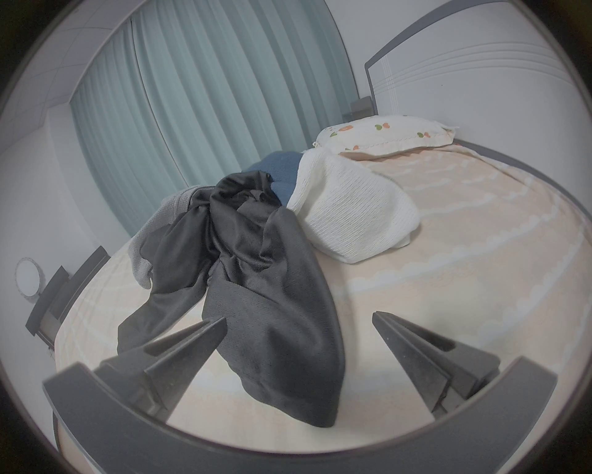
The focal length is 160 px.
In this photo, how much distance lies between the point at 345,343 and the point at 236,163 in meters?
1.47

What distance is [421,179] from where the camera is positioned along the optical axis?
0.785 feet

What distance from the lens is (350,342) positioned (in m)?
0.10

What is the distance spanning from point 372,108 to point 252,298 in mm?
1211

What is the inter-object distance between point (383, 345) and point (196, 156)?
1.67m

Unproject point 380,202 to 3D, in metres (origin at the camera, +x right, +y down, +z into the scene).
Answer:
(0.080, -0.033, 0.138)

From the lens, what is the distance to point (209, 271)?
0.641 feet

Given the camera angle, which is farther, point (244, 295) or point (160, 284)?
point (160, 284)

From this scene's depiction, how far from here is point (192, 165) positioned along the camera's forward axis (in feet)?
4.12

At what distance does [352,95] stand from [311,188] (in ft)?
4.74

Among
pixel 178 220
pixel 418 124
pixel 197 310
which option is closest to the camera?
pixel 197 310

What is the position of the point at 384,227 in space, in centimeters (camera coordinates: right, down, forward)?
(8.4, -1.0, 13.9)

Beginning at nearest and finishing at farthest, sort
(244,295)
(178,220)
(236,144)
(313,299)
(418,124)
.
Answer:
(313,299), (244,295), (178,220), (418,124), (236,144)

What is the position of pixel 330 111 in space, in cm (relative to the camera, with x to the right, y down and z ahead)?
(28.9, -102.2, 108.0)

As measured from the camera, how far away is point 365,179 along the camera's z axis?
137 mm

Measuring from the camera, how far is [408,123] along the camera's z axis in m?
0.35

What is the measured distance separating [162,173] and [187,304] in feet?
5.93

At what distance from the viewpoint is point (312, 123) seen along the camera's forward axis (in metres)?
1.12

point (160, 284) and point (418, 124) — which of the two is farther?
point (418, 124)

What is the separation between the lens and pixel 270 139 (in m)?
1.16

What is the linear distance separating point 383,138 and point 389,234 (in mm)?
389

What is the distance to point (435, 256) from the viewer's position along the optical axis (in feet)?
0.40

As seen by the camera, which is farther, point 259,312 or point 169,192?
point 169,192
